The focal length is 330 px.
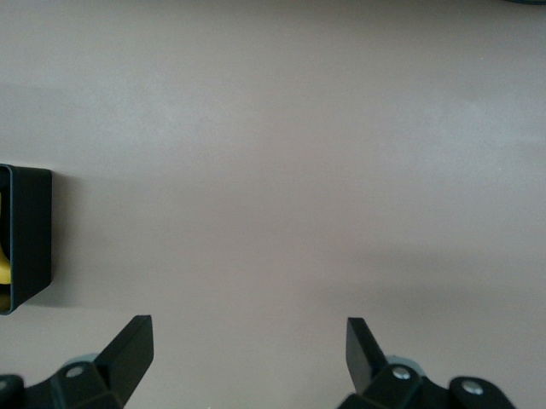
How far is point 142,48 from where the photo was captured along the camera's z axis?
0.570m

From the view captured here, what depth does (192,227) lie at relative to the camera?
0.600 meters

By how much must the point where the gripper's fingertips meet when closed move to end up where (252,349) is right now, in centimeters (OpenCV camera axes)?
(-3.1, 21.2, 45.7)

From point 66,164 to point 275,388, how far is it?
569 mm

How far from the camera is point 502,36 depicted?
1.829ft

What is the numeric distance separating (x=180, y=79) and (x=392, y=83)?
369 mm

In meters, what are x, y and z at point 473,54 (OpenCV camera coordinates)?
(0.340, -0.261, 0.561)

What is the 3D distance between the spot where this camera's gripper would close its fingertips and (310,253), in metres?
0.445

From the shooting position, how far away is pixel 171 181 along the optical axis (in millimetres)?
592

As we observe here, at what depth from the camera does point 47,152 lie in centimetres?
59.0

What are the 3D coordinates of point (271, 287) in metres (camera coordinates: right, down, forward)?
(-0.006, 0.151, 0.608)

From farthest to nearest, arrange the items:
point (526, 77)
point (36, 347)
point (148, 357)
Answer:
1. point (36, 347)
2. point (526, 77)
3. point (148, 357)

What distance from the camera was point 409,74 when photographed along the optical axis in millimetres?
567

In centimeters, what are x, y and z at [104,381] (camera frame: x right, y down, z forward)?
(-5.8, 6.0, 11.1)

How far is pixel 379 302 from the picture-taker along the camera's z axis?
0.608m

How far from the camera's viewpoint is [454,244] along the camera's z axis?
595mm

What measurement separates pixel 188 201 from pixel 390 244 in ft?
1.225

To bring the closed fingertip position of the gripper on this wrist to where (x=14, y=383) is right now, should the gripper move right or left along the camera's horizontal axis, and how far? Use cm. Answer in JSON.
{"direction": "left", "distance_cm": 23.3}

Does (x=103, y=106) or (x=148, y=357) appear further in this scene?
(x=103, y=106)

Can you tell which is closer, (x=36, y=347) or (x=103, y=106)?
(x=103, y=106)

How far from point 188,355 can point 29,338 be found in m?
0.308

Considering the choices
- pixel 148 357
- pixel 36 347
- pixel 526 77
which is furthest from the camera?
pixel 36 347

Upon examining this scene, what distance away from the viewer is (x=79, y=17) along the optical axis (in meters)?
0.566

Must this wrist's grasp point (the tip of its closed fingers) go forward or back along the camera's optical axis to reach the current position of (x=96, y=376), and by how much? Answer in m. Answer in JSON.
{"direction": "back", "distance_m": 0.054}

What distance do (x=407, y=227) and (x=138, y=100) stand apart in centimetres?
52.9

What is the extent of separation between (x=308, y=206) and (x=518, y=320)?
1.464 ft
